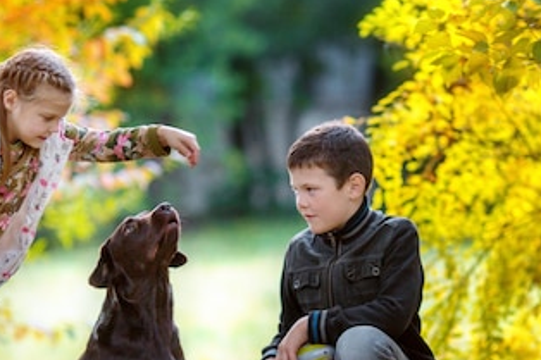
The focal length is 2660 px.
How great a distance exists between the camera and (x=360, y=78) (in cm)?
7410

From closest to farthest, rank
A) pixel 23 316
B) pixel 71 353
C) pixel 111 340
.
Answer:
pixel 111 340, pixel 71 353, pixel 23 316

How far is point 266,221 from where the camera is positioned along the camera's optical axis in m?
63.7

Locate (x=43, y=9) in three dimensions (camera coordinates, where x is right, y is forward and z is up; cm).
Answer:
(-131, 1544, 99)

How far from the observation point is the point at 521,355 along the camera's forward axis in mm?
13281

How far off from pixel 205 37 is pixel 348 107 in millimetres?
12597

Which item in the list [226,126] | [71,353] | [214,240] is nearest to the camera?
[71,353]

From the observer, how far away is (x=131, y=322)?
8653 millimetres

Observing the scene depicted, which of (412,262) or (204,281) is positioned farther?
(204,281)

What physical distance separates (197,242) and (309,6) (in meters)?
10.7

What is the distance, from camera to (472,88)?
11776 millimetres

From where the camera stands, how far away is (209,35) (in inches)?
2456

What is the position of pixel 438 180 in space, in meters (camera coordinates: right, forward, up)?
(0.75, 11.88, 0.00)

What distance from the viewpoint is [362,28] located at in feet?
37.5

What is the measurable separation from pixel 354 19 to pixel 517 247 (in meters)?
56.2

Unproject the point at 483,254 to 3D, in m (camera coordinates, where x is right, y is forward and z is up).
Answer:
(0.99, 12.41, -0.35)

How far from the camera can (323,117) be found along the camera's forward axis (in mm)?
76319

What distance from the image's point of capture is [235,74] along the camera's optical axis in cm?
6757

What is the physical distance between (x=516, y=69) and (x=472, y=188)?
9.18ft

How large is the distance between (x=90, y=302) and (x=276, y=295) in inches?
136

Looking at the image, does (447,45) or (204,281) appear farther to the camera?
(204,281)

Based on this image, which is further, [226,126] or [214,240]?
[226,126]

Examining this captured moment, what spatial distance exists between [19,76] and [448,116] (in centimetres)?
337
